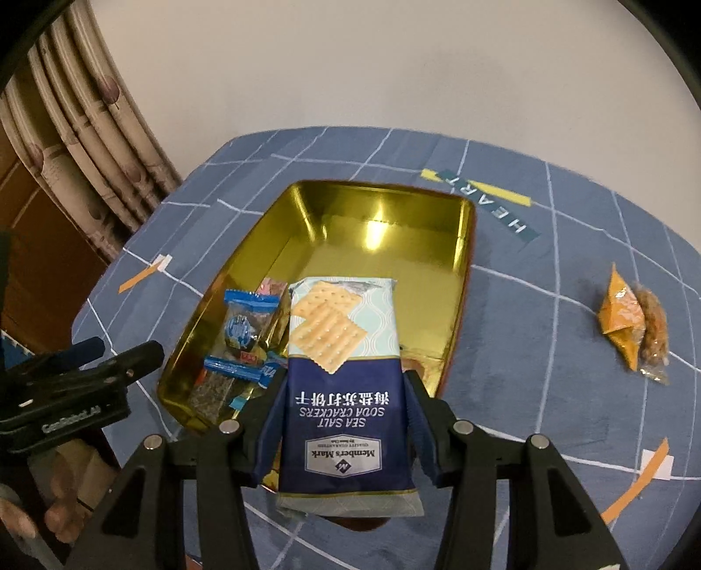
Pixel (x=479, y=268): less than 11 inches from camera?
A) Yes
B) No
A)
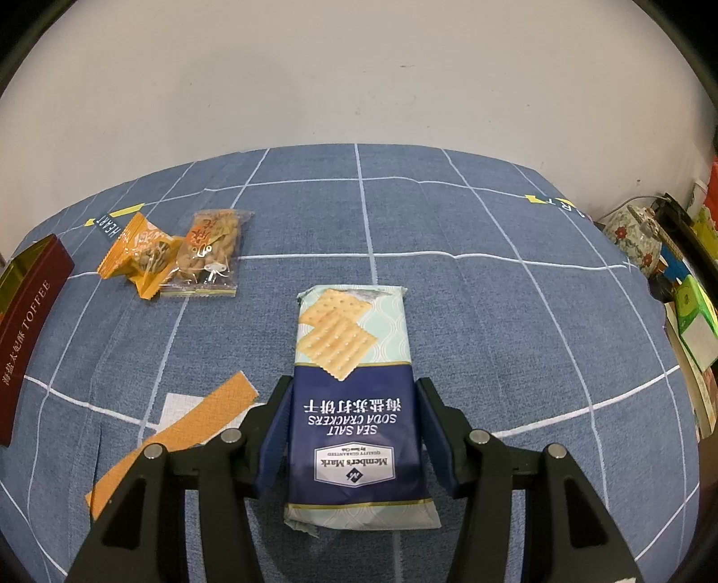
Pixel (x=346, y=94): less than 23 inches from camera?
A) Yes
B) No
A)
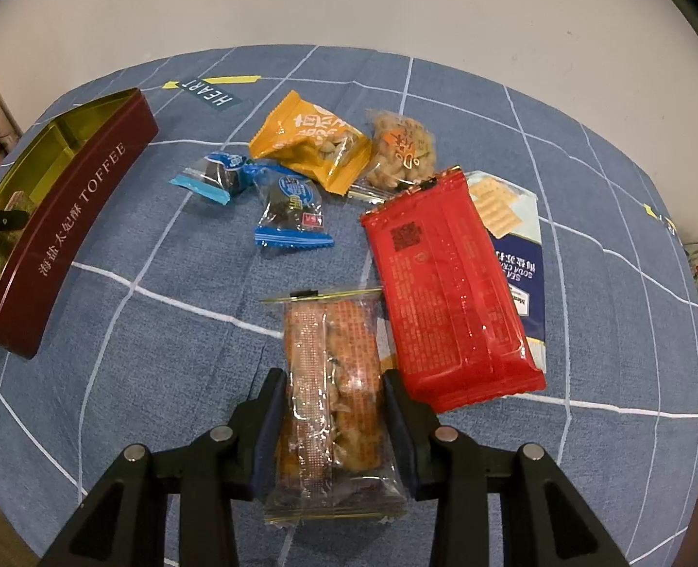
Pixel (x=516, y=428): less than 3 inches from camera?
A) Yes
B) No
B)
